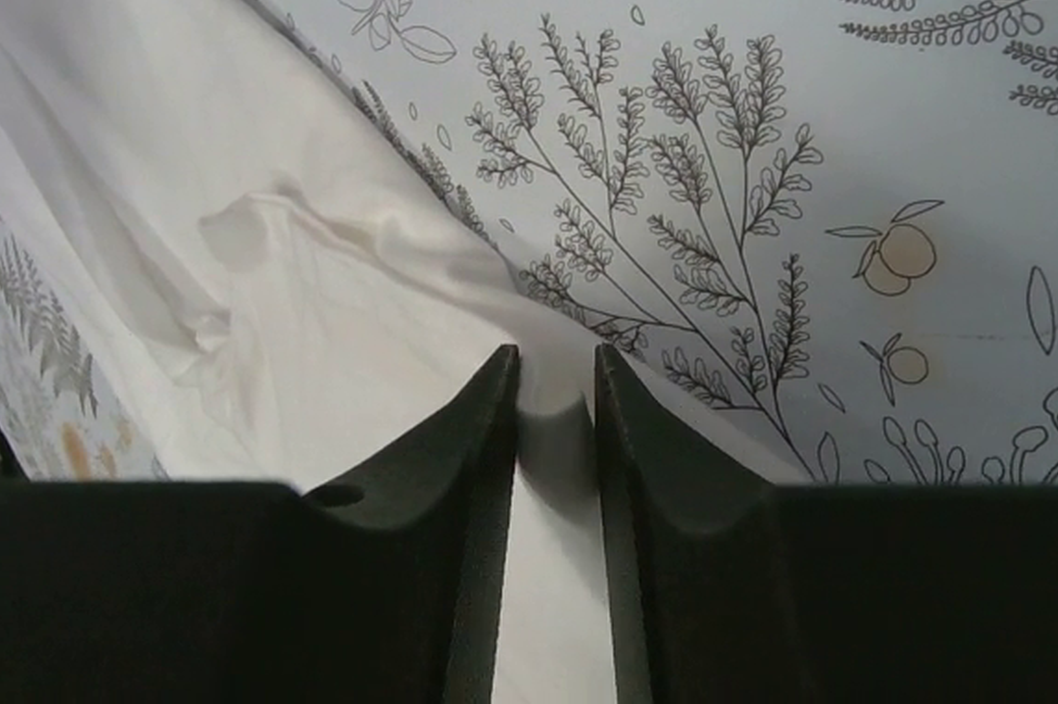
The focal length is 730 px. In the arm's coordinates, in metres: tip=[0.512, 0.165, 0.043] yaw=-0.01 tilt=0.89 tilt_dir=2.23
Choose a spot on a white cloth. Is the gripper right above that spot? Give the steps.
White cloth: pixel (278, 301)
Spot straight below the gripper: (616, 334)
Gap right in the picture ≈ -0.121 m
Gap up in the picture ≈ -0.010 m (as if seen from straight overhead; perspective puts the point's pixel above the landing spot)
Picture right, in the arm's axes = (cos(yaw), sin(yaw)) = (cos(-0.01), sin(-0.01)) = (1.000, -0.010)
Picture up, in the arm's axes = (-sin(yaw), cos(yaw)) = (0.010, 1.000)
Move = gap right · picture right + gap up · picture up = -0.121 · (1.000, -0.010) + (-0.010) · (0.010, 1.000) = (-0.121, -0.009) m
New position = tip + move = (0.512, 0.165) + (-0.121, -0.009) = (0.391, 0.156) m
Distance to move = √((-0.121)² + (-0.009)²) = 0.121 m
Lined up (within 0.02 m)? 0.121 ≥ 0.02, so no
